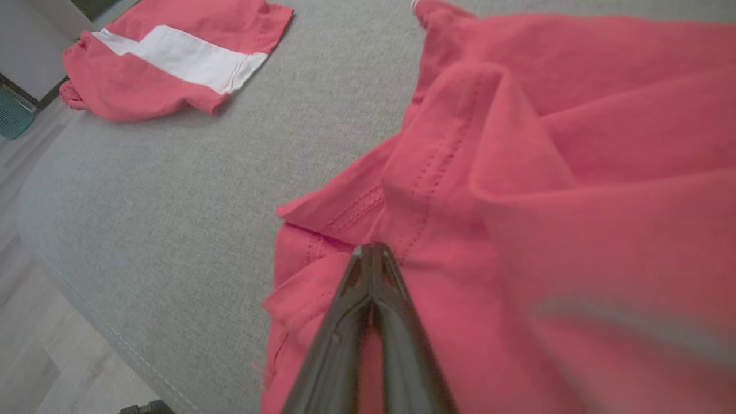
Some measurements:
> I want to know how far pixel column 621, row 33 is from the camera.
Looks like 90 millimeters.
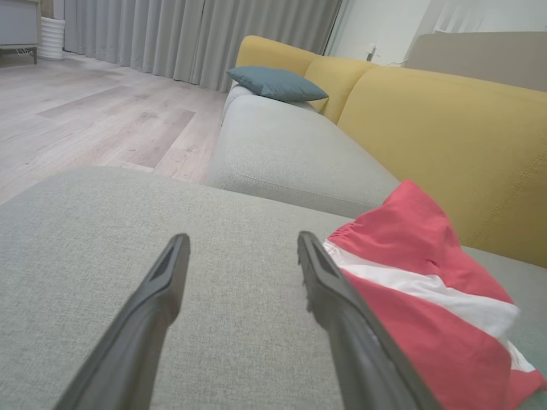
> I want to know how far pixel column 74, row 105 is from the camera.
Looks like 1615 millimeters.
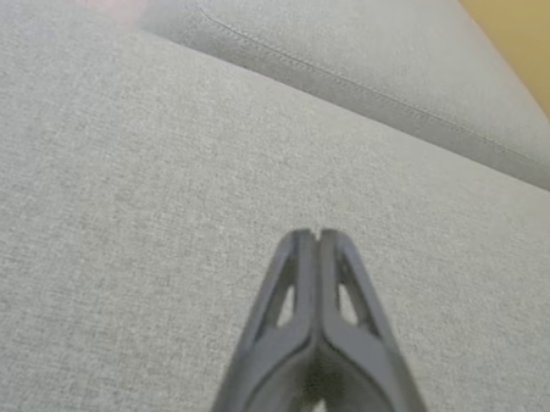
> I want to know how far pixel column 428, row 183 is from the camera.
Looks like 408 millimeters.
